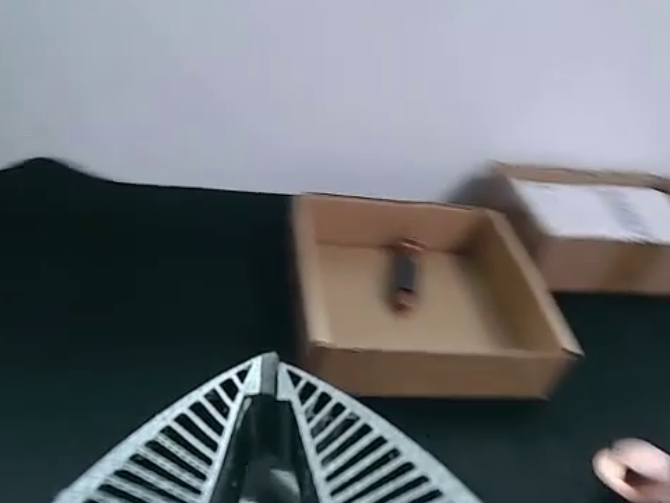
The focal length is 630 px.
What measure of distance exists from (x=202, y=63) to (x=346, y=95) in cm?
10.5

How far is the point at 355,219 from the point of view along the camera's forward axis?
44.6 centimetres

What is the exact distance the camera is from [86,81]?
1.412ft

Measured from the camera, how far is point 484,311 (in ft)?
1.411

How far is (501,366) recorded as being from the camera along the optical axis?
0.351 m

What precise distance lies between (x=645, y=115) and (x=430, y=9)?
8.51 inches

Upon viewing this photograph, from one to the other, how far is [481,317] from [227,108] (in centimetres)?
23.1

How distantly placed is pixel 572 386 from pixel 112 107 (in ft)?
1.182

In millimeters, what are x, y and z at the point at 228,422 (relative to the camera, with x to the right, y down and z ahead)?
(-18, 29, 108)

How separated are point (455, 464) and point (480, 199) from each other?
0.274 m

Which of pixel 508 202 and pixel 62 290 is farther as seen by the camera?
pixel 508 202

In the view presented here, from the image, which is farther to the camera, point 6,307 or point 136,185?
point 136,185

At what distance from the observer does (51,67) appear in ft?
1.379

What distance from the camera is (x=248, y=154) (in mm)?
484

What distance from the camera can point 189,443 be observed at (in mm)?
101

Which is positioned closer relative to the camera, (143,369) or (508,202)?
(143,369)

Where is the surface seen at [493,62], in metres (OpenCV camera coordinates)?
(0.117, -0.139, 0.478)

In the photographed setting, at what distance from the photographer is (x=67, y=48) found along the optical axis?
0.416 m

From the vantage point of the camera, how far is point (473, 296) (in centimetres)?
44.1

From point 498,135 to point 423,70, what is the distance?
89mm

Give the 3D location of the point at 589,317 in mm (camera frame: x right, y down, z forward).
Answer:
(190, 49, 479)
